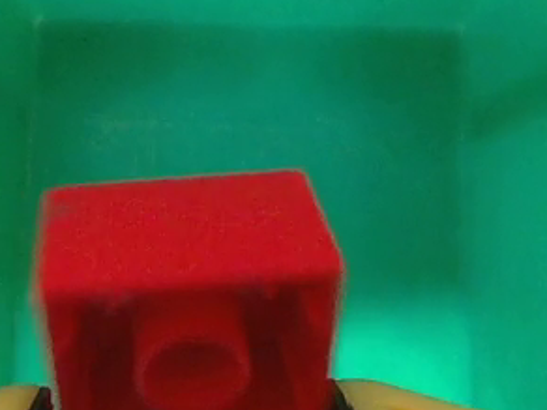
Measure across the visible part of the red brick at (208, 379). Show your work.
Actual size ≈ 2.9 cm
Edges: (55, 379), (328, 379)
Size in the image = 328 - 55 = 273 px
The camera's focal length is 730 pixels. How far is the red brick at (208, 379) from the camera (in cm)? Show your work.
Depth = focal length × actual size / size in the image = 730 × 2.9 / 273 = 7.8 cm
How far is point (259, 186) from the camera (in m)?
0.081
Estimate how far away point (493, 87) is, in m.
0.144
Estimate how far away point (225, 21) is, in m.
0.167
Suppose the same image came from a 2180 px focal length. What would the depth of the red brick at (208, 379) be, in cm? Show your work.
Depth = focal length × actual size / size in the image = 2180 × 2.9 / 273 = 23.2 cm
